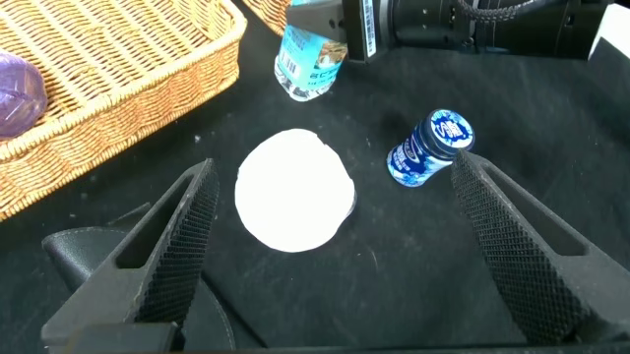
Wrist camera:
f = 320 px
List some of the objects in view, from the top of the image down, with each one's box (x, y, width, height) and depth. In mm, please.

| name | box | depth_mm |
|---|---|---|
| wicker basket | [0, 0, 246, 220] | 291 |
| white round lid | [235, 129, 119, 123] | 274 |

